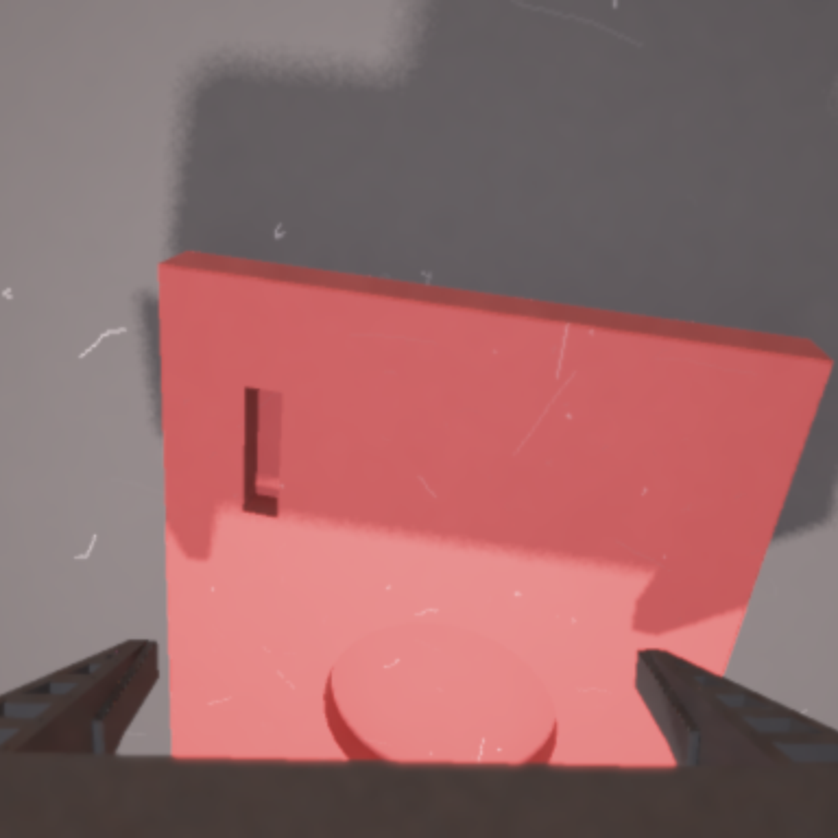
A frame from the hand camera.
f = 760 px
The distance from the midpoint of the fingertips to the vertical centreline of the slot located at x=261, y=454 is 0.05 m.
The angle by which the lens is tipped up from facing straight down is 24°.
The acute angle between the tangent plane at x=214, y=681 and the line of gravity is 90°.
